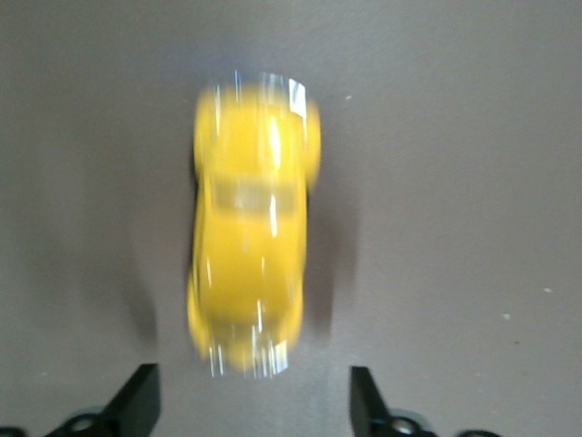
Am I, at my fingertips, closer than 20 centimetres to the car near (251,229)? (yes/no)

Yes

